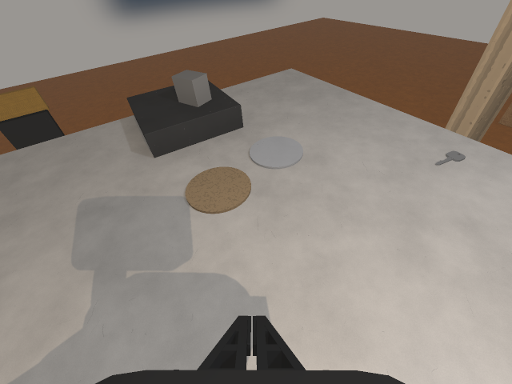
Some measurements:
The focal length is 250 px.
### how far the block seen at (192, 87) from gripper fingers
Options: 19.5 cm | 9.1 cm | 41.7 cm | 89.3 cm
41.7 cm

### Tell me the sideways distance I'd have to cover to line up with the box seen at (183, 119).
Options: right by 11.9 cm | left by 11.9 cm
left by 11.9 cm

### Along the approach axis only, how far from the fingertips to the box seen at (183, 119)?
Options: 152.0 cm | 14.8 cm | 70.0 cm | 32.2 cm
32.2 cm

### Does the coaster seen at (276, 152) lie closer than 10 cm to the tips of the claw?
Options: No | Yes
No

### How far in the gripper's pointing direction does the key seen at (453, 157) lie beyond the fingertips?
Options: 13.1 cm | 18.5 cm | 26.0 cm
26.0 cm

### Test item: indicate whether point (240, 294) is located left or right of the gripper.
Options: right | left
left

